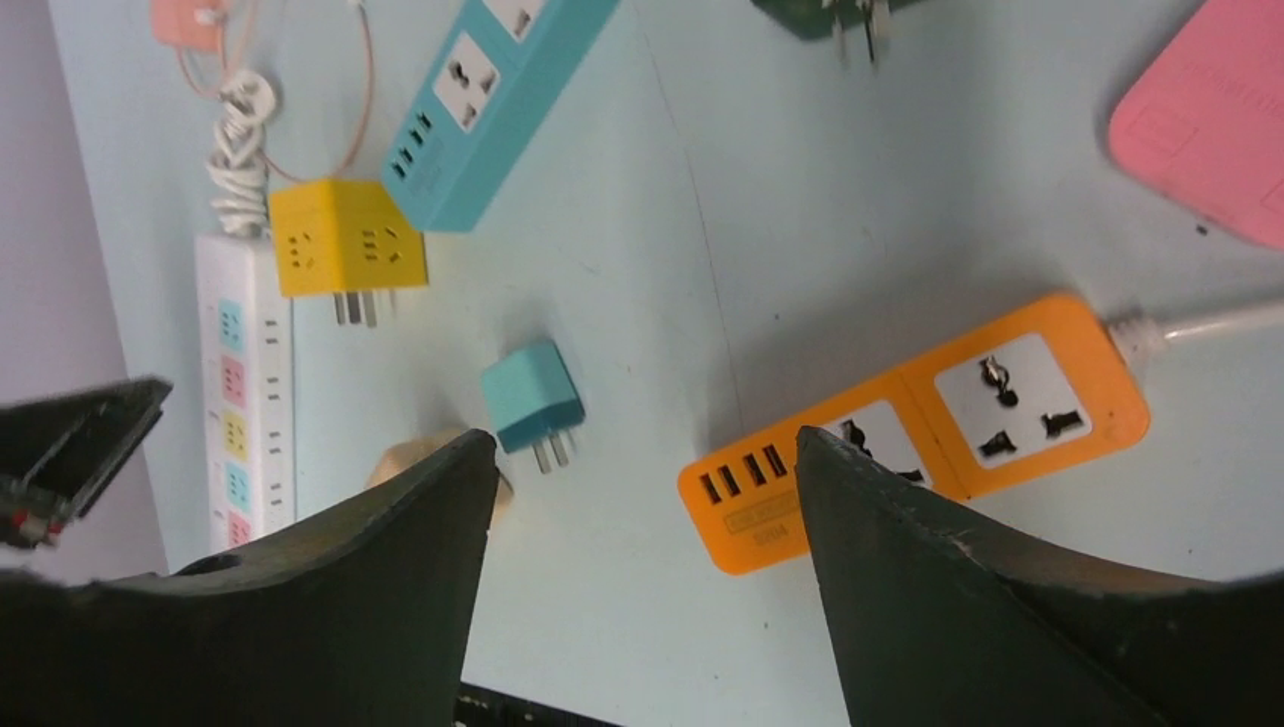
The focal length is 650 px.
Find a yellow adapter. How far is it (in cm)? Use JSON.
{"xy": [350, 246], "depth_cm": 33.8}
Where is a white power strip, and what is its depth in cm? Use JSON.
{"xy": [247, 352], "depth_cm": 45.2}
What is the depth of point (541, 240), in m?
0.330
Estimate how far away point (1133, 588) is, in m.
0.057
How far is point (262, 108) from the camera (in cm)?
43.2
